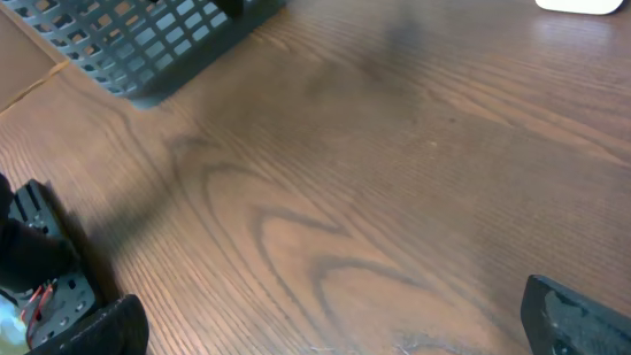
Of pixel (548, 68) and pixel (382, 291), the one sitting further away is pixel (548, 68).
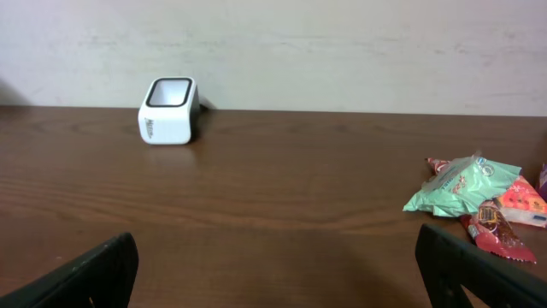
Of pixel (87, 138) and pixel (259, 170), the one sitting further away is pixel (87, 138).
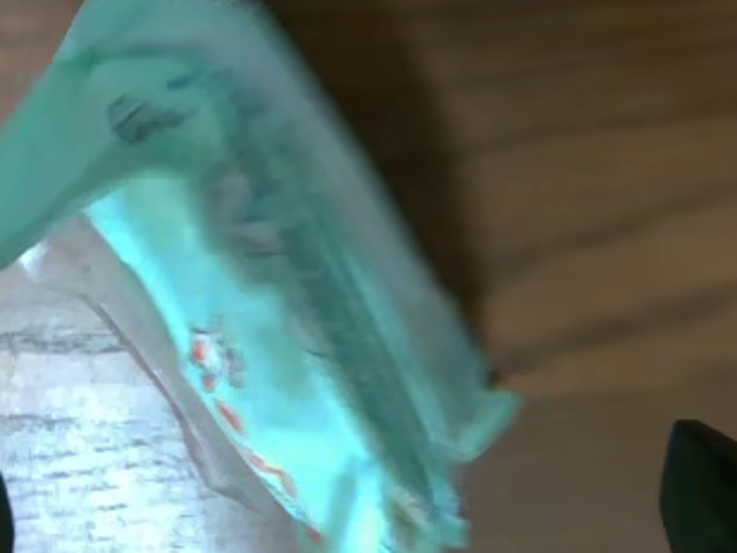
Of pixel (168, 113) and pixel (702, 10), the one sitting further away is pixel (702, 10).
